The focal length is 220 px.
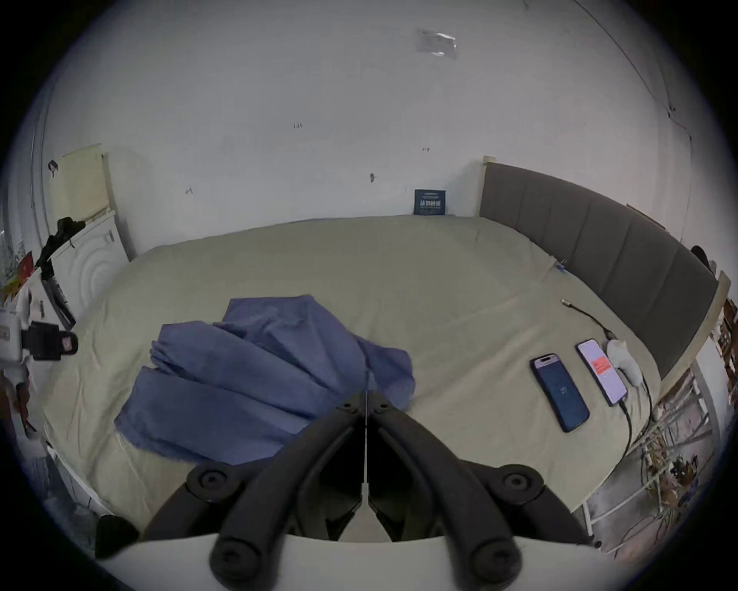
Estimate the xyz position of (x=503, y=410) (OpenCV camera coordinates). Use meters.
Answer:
(0.195, 0.166, 0.250)

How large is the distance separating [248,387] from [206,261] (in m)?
0.654

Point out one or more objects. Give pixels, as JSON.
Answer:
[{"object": "cable", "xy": [591, 318]}]

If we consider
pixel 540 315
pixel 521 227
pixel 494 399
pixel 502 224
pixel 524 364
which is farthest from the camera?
pixel 502 224

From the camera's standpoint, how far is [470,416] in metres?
0.252

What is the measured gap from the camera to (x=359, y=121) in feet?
2.586

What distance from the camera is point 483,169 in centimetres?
92.0

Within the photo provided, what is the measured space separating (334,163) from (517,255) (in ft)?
2.816

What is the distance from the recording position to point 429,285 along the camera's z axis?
0.491 meters

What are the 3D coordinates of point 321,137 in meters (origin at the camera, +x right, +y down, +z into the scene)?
(-0.217, -0.721, 0.809)

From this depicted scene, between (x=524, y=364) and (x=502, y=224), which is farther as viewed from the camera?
(x=502, y=224)

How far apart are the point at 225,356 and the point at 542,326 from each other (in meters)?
0.584

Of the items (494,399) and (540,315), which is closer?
(494,399)

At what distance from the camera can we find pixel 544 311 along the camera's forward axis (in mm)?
403

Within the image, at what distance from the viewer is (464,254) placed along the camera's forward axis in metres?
0.622

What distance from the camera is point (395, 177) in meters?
0.970

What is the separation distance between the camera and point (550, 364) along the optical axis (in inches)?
11.51

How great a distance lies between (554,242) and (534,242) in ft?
0.318
